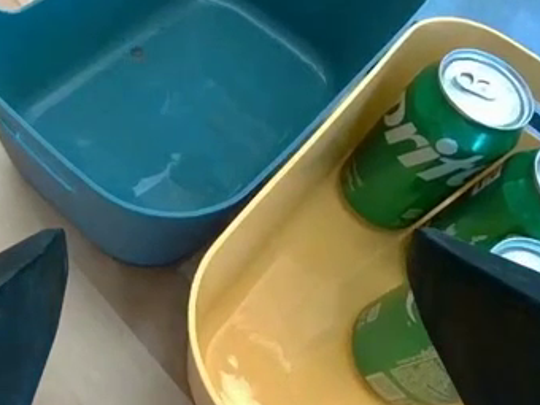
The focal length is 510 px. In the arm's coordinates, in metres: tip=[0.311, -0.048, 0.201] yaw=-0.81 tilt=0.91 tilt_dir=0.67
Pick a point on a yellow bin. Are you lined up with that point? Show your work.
Yellow bin: at (278, 300)
Where the gripper would land if it went straight down: (196, 352)
Error right in the image ≈ 0.066 m
Error up in the image ≈ 0.057 m
Image right, in the arm's axes = (cos(yaw), sin(yaw)) = (cos(-0.81), sin(-0.81)) = (0.689, -0.724)
Image up, in the arm's axes = (-sin(yaw), cos(yaw)) = (0.724, 0.689)
Move = error right · image right + error up · image up = 0.066 · (0.689, -0.724) + 0.057 · (0.724, 0.689) = (0.087, -0.009) m
Goal = tip + move = (0.311, -0.048) + (0.087, -0.009) = (0.398, -0.057) m
Length of the move = √(0.087² + (-0.009)²) = 0.087 m
Lined up (within 0.02 m)? 0.087 ≥ 0.02, so no
